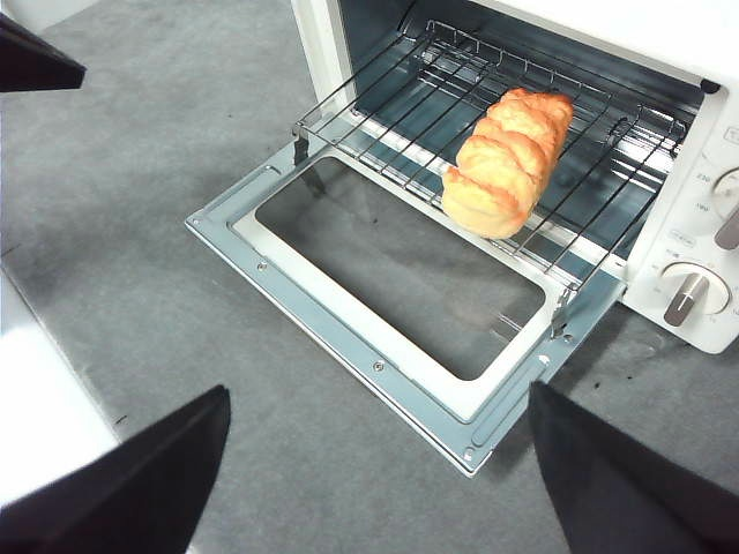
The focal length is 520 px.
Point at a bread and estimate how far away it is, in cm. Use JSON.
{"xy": [499, 179], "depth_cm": 30.3}
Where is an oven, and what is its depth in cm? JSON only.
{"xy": [442, 316], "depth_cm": 39.4}
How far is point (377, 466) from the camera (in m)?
0.339
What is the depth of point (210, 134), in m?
0.531
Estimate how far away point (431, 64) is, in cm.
48.9
